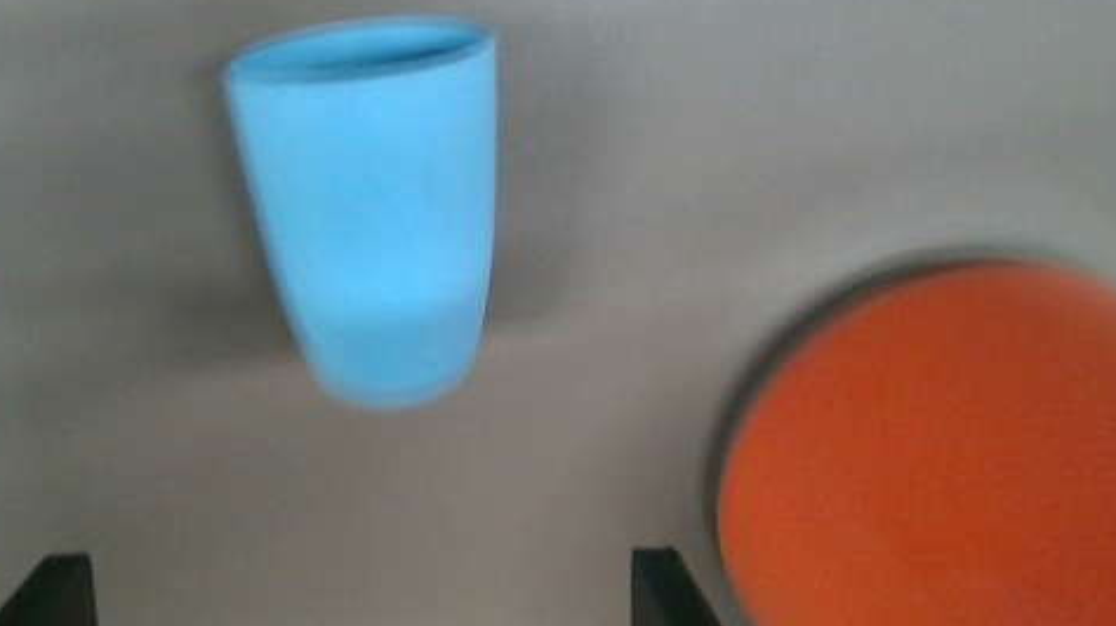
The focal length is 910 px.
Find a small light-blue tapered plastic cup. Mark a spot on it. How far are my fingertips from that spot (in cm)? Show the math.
Where the fingertips would meet: at (365, 565), depth ≈ 16.4 cm
Small light-blue tapered plastic cup: at (363, 123), depth ≈ 23.6 cm
Ahead = object depth - fingertip depth = 23.6 - 16.4 = 7.2 cm
Right of the fingertips ≈ -0.5 cm
Down from the fingertips ≈ -8.8 cm
Distance = sqrt(ahead^2 + right^2 + down^2) = sqrt(7.2^2 + (-0.5)^2 + (-8.8)^2) = 11.4 cm
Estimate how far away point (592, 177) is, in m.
0.305
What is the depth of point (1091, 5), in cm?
29.1
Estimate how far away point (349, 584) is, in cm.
35.0
